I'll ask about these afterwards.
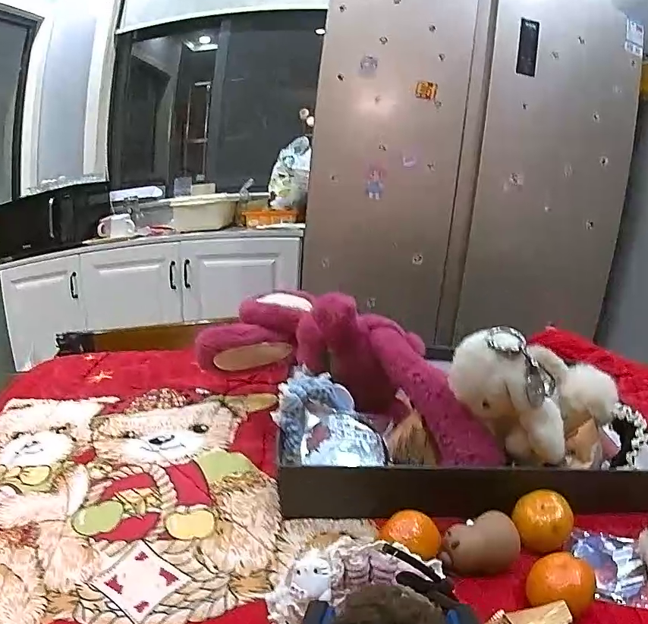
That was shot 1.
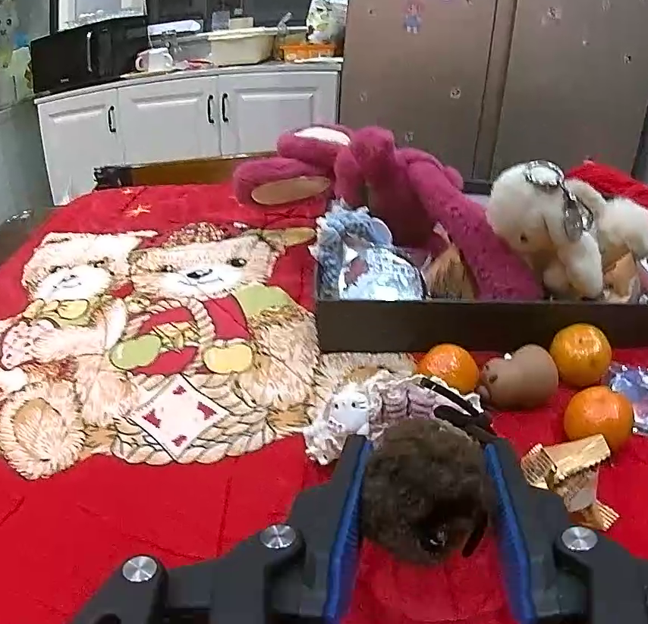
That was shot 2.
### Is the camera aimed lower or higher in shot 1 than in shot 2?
higher

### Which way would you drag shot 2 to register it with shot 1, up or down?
down

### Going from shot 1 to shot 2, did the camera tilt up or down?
down

